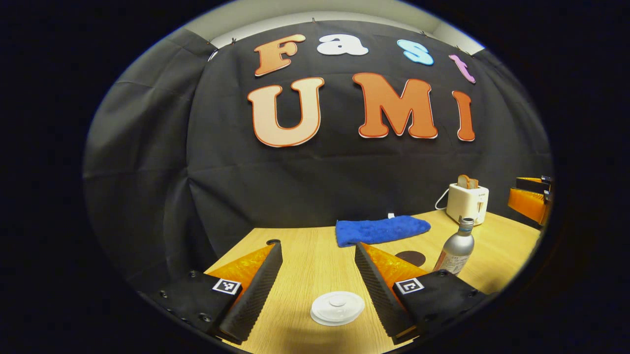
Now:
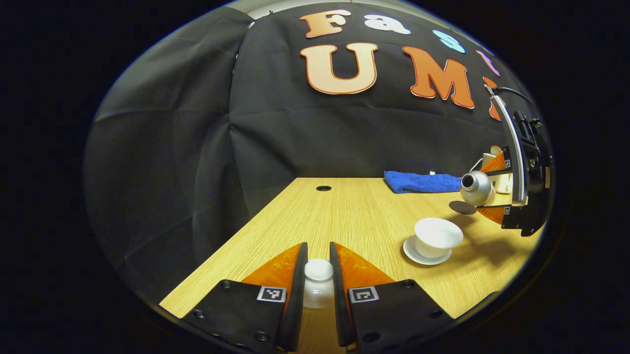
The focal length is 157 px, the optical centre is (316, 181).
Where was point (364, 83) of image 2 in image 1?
[308, 131]
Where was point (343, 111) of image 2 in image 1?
[288, 165]
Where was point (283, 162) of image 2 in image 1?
[239, 214]
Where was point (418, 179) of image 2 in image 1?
[369, 228]
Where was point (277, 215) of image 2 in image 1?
hidden
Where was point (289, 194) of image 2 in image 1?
[245, 245]
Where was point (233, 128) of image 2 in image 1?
[191, 182]
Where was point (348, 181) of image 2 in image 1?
[299, 232]
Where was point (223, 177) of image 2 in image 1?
[188, 227]
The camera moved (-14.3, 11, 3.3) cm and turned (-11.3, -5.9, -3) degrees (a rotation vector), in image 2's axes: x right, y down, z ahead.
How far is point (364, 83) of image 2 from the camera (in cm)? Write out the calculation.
Same point in image 1: (308, 131)
Lens distortion: too large to triangulate
Depth by eye ~ 47.3 cm
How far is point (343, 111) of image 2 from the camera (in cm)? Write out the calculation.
Same point in image 1: (288, 165)
Lens distortion: too large to triangulate
Depth by eye ~ 53.9 cm
